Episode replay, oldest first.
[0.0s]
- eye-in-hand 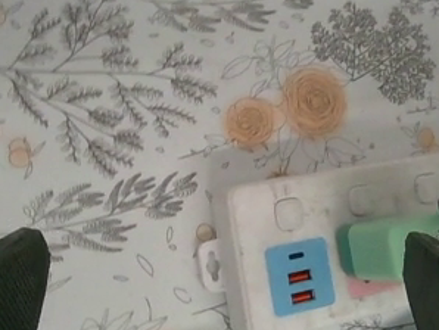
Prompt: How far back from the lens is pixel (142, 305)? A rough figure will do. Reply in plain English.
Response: From where the picture was taken, pixel (142, 305) is about 288 millimetres away.

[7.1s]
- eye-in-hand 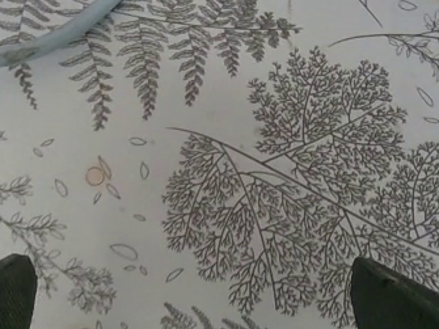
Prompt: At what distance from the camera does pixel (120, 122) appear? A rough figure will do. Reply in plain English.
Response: By my estimate, pixel (120, 122) is 207 millimetres from the camera.

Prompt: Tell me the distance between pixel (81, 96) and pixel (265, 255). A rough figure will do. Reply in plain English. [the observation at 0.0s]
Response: Going straight from pixel (81, 96) to pixel (265, 255) covers 121 millimetres.

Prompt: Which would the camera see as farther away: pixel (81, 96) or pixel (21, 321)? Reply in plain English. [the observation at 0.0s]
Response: When pixel (81, 96) and pixel (21, 321) are compared by camera distance, the farther is pixel (81, 96).

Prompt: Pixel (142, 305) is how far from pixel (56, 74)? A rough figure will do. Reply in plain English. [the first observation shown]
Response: A string stretched from pixel (56, 74) to pixel (142, 305) would measure 123 millimetres.

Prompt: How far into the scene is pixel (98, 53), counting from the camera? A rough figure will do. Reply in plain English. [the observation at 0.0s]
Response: The camera depth at pixel (98, 53) is 294 millimetres.

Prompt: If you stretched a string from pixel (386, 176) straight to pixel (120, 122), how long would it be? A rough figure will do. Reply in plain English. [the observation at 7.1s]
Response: The vector from pixel (386, 176) to pixel (120, 122) has a length of 106 millimetres.

